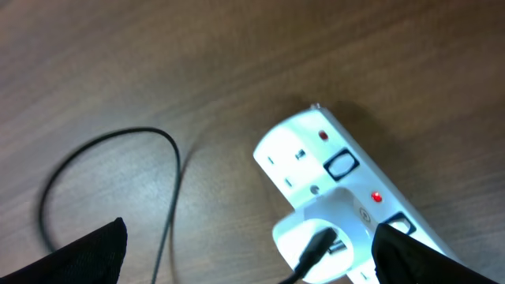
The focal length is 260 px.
gripper tip distance to the red light at (x=375, y=196): 129 mm
